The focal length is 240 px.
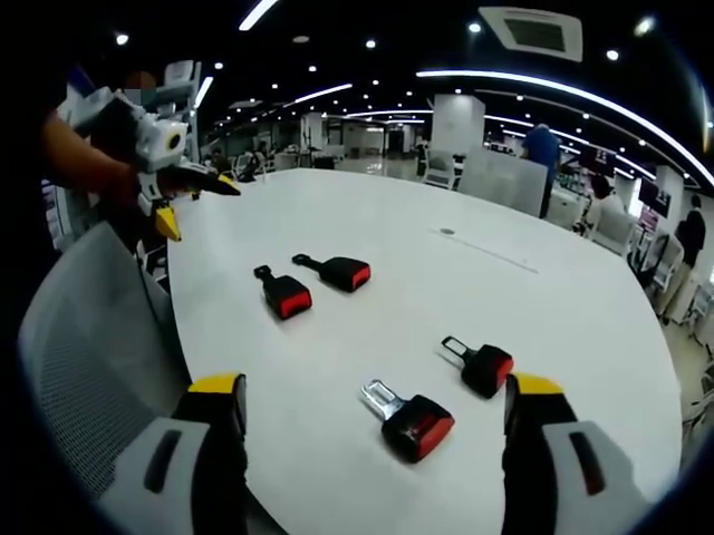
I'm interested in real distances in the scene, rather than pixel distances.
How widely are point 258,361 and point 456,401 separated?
21.2 centimetres

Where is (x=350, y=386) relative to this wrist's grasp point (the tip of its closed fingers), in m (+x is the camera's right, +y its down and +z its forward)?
(-0.018, 0.049, 0.086)

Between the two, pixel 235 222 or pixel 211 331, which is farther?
pixel 235 222

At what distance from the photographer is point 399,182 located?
1.196 meters

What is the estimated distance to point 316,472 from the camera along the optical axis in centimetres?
13.4

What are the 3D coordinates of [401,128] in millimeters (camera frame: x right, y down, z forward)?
(972, -3893, 5419)

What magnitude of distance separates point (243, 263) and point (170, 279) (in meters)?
0.172

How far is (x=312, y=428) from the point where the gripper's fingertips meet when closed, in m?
0.099

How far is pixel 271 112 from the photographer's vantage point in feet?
16.476

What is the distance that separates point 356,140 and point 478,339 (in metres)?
6.606

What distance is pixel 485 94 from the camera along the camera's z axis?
3.681m

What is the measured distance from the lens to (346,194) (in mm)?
907

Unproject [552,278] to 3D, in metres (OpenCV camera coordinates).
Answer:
(0.412, 0.010, 0.396)

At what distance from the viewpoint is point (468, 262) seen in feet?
1.439

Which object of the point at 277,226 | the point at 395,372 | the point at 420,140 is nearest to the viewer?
the point at 395,372

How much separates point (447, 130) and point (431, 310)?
527.3 centimetres

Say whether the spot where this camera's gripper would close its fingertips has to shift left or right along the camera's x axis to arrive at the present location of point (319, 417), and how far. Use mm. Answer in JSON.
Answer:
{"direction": "left", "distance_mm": 45}

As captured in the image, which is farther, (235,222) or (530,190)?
(530,190)

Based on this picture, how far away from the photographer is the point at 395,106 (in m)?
5.289

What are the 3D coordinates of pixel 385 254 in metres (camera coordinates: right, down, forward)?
(0.040, -0.036, 0.454)

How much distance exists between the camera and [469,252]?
0.480 meters

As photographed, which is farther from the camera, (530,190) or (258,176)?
(258,176)

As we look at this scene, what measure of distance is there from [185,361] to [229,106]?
21.764ft

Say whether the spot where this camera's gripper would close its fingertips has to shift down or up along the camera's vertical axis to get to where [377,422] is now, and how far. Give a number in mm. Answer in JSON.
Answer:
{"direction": "down", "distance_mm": 70}

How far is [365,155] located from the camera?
5887mm

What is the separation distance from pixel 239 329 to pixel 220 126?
6951 millimetres

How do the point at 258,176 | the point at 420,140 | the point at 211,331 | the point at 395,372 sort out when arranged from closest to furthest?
the point at 395,372 → the point at 211,331 → the point at 258,176 → the point at 420,140
